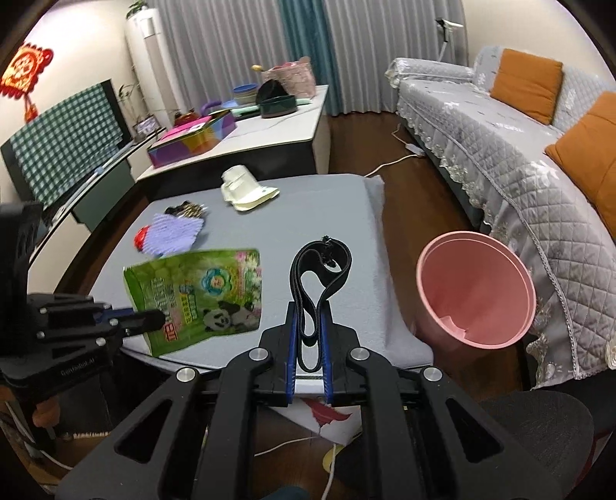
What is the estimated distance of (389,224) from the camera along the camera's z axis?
33.82 inches

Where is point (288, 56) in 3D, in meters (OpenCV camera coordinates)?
(-0.180, -1.811, 1.617)

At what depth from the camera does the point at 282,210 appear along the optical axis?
480 millimetres

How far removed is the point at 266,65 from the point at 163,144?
1.839 m

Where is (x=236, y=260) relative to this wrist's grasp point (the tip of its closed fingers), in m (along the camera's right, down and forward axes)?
(-0.062, -0.029, 0.066)

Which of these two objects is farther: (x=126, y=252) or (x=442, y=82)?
(x=442, y=82)

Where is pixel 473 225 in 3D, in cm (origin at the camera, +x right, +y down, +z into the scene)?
(59.2, -9.6, 69.4)

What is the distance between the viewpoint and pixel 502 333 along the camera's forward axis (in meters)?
0.332

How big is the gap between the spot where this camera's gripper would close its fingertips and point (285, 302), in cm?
20.5

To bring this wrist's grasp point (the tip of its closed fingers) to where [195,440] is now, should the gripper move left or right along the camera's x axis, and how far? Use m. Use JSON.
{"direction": "left", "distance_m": 0.034}

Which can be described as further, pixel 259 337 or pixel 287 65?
pixel 287 65

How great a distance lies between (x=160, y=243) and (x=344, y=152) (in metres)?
1.240

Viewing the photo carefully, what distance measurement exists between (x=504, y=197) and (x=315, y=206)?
1.682 feet

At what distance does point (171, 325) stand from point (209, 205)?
0.445 m

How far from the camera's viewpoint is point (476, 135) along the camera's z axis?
548mm

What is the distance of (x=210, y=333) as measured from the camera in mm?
203

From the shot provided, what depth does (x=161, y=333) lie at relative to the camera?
6.44 inches

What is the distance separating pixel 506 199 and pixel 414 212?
1.455 ft

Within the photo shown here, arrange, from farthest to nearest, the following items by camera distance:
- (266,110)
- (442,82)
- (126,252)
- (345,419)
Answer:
(442,82) → (266,110) → (126,252) → (345,419)

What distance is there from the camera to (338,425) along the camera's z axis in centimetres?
25.0

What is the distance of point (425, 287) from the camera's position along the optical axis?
1.514 feet

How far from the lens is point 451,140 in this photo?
28.55 inches

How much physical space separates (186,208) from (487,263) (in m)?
0.681

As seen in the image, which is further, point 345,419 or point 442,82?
point 442,82

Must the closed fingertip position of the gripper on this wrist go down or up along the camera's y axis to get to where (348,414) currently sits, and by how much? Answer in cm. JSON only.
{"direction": "down", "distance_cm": 16.5}

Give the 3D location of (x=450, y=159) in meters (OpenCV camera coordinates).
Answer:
(0.563, -0.369, 0.759)

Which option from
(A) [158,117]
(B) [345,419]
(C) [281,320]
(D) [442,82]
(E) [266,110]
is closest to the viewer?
(B) [345,419]
